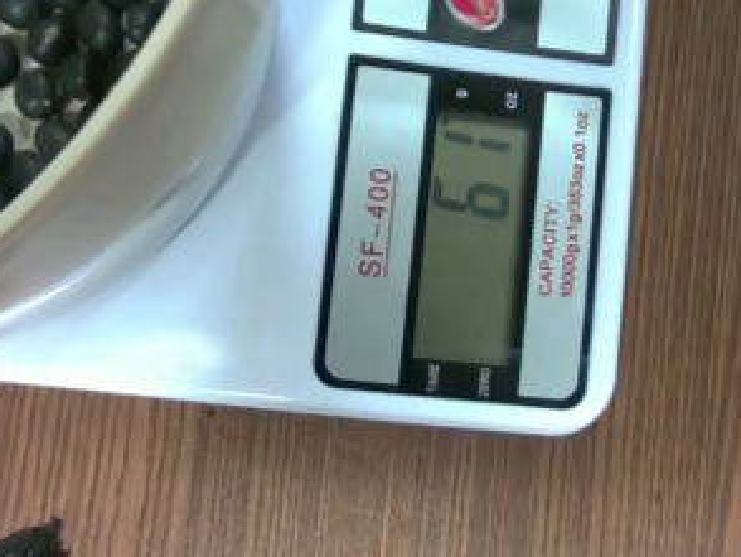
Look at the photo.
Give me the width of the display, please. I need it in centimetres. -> About 2.0 cm.
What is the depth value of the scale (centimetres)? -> About 16.5 cm.
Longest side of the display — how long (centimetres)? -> About 5.0 cm.
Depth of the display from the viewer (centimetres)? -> About 16.8 cm.
